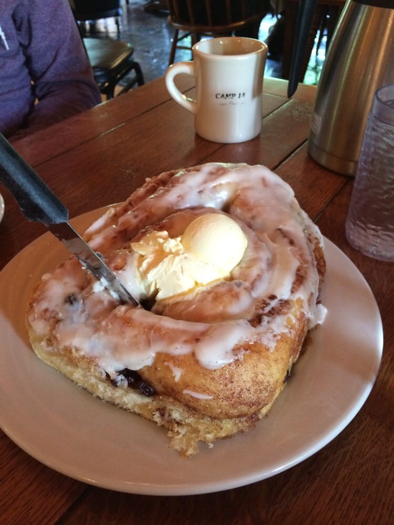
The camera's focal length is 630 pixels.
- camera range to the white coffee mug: 22.6 inches
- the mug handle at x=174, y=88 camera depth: 23.8 inches
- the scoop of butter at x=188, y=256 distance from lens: 14.7 inches
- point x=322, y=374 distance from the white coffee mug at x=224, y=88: 12.1 inches
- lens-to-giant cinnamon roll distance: 14.2 inches
